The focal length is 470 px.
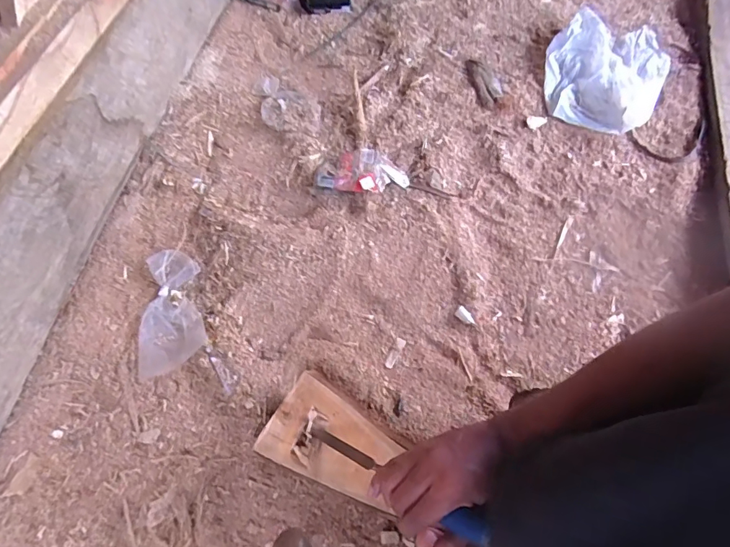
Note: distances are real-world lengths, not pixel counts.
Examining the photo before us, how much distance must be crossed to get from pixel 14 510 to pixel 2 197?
352 millimetres

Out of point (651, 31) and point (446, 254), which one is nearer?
point (446, 254)

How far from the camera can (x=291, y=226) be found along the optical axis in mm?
705

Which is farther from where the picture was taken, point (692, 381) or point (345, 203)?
point (345, 203)

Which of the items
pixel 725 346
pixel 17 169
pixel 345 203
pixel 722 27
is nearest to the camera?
pixel 725 346

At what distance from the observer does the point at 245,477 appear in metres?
0.544

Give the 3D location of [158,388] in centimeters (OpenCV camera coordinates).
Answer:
(-25.7, 14.3, 58.1)

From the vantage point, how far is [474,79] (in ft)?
2.627

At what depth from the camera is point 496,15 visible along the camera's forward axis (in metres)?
0.894

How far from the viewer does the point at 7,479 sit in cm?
53.0

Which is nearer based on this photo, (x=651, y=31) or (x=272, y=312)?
(x=272, y=312)

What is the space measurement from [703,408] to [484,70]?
2.112 ft

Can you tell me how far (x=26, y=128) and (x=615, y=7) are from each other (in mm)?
1037

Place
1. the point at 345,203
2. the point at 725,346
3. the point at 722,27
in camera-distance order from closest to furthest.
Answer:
the point at 725,346, the point at 345,203, the point at 722,27

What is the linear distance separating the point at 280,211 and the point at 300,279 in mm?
133

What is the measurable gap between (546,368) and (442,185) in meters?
0.301

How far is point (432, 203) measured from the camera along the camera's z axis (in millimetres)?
695

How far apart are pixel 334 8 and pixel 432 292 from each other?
25.41 inches

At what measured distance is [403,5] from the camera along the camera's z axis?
0.915 metres

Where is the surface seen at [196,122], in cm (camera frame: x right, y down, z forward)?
(-27.9, -24.9, 76.9)

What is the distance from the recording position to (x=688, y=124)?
2.426 feet

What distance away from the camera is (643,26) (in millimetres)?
846

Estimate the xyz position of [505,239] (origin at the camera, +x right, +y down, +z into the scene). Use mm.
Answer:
(203, -49, 673)
